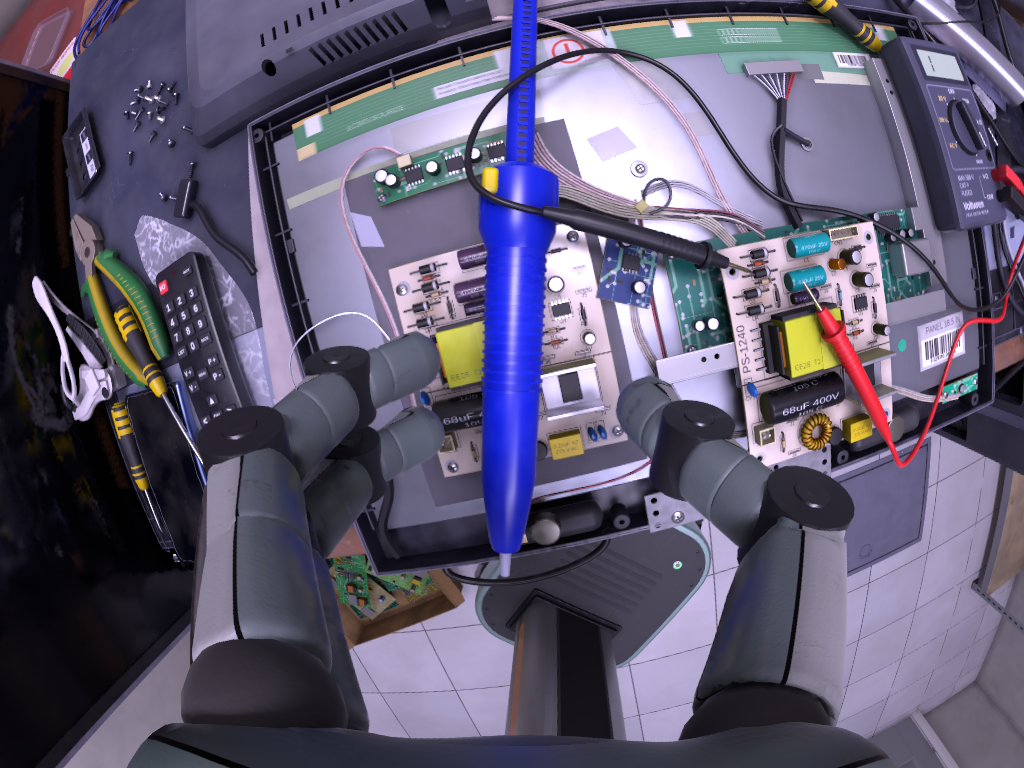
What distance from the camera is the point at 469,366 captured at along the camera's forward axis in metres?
0.214

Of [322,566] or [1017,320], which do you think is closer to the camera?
[322,566]

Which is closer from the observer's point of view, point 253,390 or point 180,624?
point 253,390

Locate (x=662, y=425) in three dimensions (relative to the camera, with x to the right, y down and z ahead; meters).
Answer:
(0.035, 0.010, 0.104)

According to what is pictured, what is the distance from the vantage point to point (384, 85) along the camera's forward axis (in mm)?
208

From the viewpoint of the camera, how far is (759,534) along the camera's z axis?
0.078 m

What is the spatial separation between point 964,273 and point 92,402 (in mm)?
651

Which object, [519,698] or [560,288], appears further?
[519,698]

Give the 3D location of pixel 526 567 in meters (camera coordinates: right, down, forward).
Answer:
(0.030, 0.377, 0.897)

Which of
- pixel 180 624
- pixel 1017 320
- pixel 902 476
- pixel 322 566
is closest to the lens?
pixel 322 566

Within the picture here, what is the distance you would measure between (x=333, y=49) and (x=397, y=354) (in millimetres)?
246

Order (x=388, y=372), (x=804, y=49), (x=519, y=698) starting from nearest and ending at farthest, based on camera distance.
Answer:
(x=388, y=372), (x=804, y=49), (x=519, y=698)

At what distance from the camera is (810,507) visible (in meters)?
0.072

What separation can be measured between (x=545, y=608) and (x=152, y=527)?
764mm

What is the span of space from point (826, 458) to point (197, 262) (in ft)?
1.318

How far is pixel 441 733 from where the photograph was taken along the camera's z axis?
136.5 cm

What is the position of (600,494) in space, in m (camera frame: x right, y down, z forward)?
(0.051, 0.063, 0.256)

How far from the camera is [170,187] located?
24.6 centimetres

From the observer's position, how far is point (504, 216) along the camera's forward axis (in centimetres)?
17.7

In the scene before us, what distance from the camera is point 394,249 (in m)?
0.227

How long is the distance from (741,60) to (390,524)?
339mm

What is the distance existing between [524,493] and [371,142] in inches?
7.69

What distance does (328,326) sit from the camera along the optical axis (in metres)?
0.238
